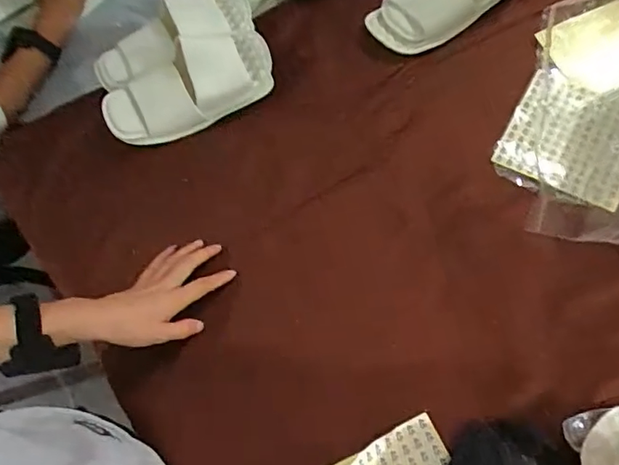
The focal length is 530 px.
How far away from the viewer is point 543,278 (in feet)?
2.07

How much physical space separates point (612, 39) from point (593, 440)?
1.741 feet

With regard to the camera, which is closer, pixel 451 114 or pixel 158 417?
pixel 158 417

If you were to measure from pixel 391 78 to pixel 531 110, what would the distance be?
0.19 metres

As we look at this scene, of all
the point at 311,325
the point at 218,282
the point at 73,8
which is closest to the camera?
the point at 218,282

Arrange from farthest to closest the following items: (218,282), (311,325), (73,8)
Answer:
1. (73,8)
2. (311,325)
3. (218,282)

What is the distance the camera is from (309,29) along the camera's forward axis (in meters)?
0.78

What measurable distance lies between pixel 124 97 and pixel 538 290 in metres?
0.57

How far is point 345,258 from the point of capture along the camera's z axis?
0.72 meters

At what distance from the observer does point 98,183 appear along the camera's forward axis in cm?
73.1

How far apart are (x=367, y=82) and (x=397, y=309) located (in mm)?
329

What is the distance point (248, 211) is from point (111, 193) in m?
0.19

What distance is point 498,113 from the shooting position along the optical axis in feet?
2.33

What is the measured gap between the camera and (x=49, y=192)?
737 millimetres

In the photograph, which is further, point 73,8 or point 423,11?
point 73,8

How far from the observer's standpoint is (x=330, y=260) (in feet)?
2.38

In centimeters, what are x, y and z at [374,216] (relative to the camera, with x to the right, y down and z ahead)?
(8.8, -2.2, 71.6)

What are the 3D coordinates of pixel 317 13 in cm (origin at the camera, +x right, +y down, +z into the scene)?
(1.2, -31.9, 77.5)

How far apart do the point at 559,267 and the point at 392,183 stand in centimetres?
23.1

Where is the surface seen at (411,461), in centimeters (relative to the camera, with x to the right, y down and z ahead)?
(10.3, 23.1, 53.7)

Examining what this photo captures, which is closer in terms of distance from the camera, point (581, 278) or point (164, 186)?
point (581, 278)

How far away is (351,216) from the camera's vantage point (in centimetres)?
73.1

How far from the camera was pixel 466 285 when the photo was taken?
65.1 centimetres
